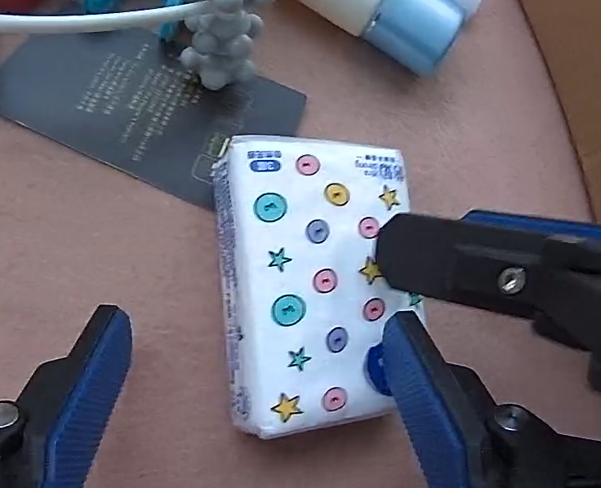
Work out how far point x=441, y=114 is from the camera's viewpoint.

7.8 inches

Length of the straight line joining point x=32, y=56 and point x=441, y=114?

6.3 inches

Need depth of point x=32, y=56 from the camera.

5.7 inches

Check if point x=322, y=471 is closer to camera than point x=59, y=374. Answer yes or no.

no

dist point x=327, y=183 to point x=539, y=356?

4.8 inches

